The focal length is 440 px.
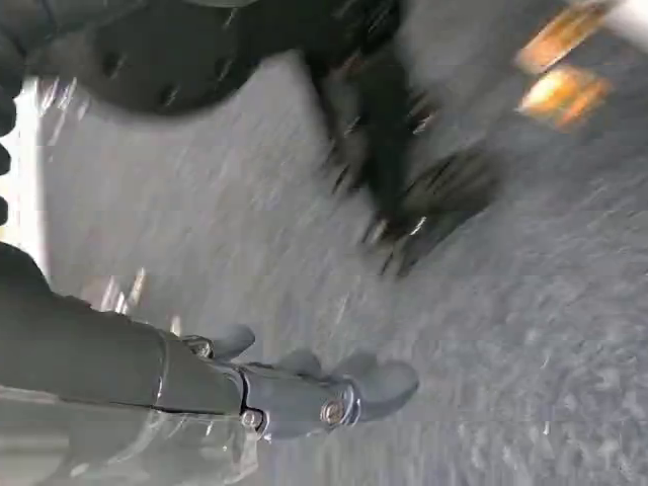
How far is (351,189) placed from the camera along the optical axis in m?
0.862

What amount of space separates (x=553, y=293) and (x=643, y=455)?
0.212 meters

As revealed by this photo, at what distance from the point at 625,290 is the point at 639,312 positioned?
0.102ft

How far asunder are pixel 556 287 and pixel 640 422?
185 millimetres

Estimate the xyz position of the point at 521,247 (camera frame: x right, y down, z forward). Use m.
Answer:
(0.291, 0.007, 0.659)

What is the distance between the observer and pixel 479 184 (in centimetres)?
70.3

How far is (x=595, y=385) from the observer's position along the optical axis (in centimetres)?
57.0

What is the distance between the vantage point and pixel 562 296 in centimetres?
61.5

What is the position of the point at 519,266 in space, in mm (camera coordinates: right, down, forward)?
(287, 35, 655)

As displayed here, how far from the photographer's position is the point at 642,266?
1.880ft

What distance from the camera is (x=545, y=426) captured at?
59.1 cm

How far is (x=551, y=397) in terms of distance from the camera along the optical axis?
59.5 cm

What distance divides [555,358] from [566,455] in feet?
0.395

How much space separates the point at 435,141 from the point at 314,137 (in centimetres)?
28.0

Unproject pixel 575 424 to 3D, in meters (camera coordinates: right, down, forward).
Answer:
(0.323, 0.234, 0.573)

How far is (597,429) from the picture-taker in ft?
1.835

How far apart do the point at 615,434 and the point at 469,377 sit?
0.184m

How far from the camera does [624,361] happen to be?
560 millimetres
